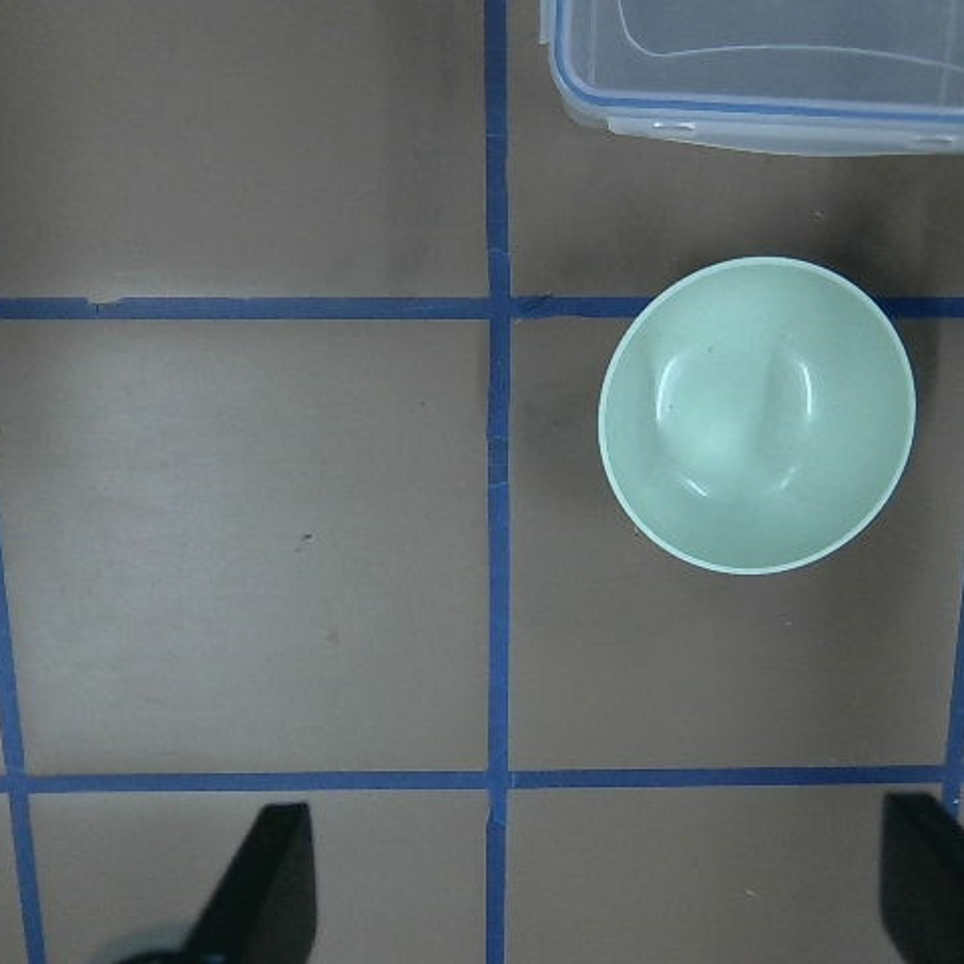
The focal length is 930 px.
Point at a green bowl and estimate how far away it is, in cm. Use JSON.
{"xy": [758, 414], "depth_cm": 44.4}
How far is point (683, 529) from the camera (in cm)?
42.0
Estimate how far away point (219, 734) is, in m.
0.472
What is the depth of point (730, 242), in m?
0.436
